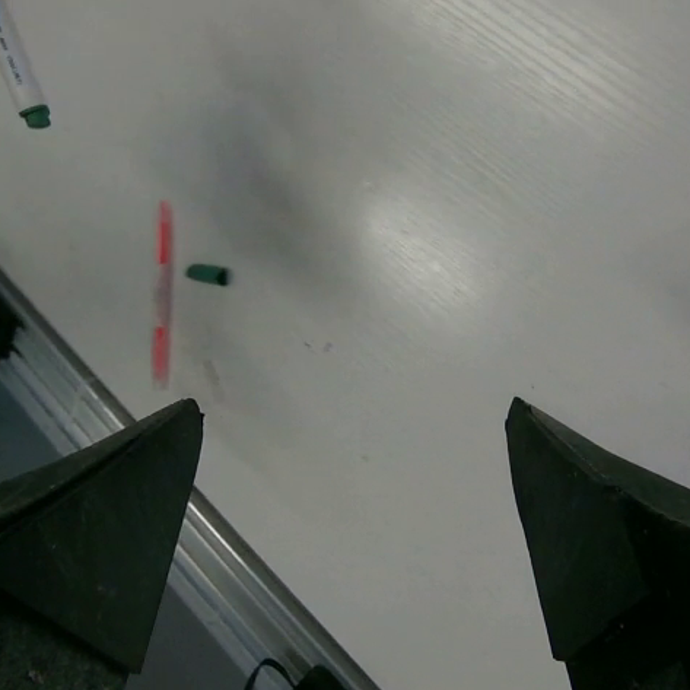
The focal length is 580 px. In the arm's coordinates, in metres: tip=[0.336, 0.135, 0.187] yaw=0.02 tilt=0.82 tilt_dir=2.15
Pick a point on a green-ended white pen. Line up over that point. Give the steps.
Green-ended white pen: at (12, 64)
Where the gripper would land: (532, 319)
Error right in the image ≈ -0.197 m
Error up in the image ≈ 0.119 m
Image right, in the arm's axes = (cos(yaw), sin(yaw)) = (cos(0.02), sin(0.02)) = (1.000, 0.020)
Image up, in the arm's axes = (-sin(yaw), cos(yaw)) = (-0.020, 1.000)
Move = error right × image right + error up × image up = -0.197 × (1.000, 0.020) + 0.119 × (-0.020, 1.000) = (-0.199, 0.115) m
Target = tip + move = (0.336, 0.135) + (-0.199, 0.115) = (0.137, 0.250) m
Distance to move = √((-0.199)² + 0.115²) = 0.230 m
Already lined up (within 0.02 m)? 0.230 ≥ 0.02, so no
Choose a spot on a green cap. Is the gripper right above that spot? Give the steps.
Green cap: at (37, 115)
Where the gripper would land: (532, 319)
Error right in the image ≈ -0.189 m
Error up in the image ≈ 0.098 m
Image right, in the arm's axes = (cos(yaw), sin(yaw)) = (cos(0.02), sin(0.02)) = (1.000, 0.020)
Image up, in the arm's axes = (-sin(yaw), cos(yaw)) = (-0.020, 1.000)
Move = error right × image right + error up × image up = -0.189 × (1.000, 0.020) + 0.098 × (-0.020, 1.000) = (-0.191, 0.094) m
Target = tip + move = (0.336, 0.135) + (-0.191, 0.094) = (0.145, 0.229) m
Distance to move = √((-0.191)² + 0.094²) = 0.213 m
Lined up (within 0.02 m)? 0.213 ≥ 0.02, so no
